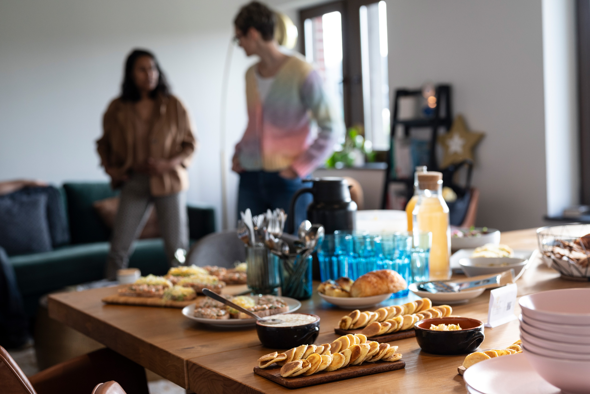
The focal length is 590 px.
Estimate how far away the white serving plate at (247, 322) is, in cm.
107.2
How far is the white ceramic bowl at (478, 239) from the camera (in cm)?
175.6
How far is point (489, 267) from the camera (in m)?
1.366
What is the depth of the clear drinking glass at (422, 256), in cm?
127.7
